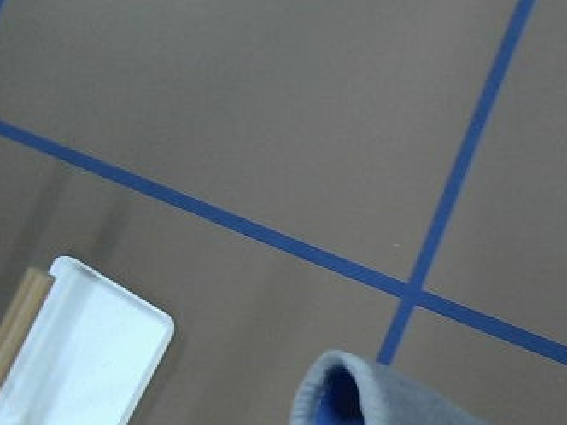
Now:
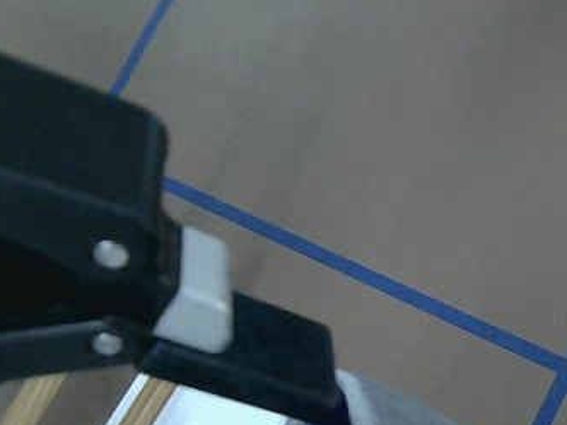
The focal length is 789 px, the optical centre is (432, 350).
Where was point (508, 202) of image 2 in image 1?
[348, 135]
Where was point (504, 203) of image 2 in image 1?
[345, 137]
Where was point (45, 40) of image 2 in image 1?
out of view
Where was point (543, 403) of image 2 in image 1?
[388, 328]
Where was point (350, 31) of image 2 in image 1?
out of view
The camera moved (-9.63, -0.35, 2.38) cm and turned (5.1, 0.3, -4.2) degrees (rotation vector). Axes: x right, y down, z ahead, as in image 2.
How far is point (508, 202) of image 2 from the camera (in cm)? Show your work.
Same point in image 1: (348, 135)
Lens distortion: small
Without the rotation = (348, 135) rotated by (-5.1, -0.3, 4.2) degrees = (359, 203)
Disparity in x = 359 - 508 = -149 px
Pixels from centre = 359 - 432 = -73 px
Depth = (focal length * move right - pixels from centre * move ahead) / disparity = (789 * (-9.63) - (-73) * 2.38) / (-149) = (-7598.07 - (-173.74)) / (-149) = -7424.33 / (-149) = 49.8 cm
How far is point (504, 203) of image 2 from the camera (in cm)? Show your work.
Same point in image 1: (345, 137)
Lens distortion: small
Without the rotation = (345, 137) rotated by (-5.1, -0.3, 4.2) degrees = (356, 205)
Disparity in x = 356 - 504 = -148 px
Pixels from centre = 356 - 432 = -76 px
Depth = (focal length * move right - pixels from centre * move ahead) / disparity = (789 * (-9.63) - (-76) * 2.38) / (-148) = (-7598.07 - (-180.88)) / (-148) = -7417.19 / (-148) = 50.1 cm
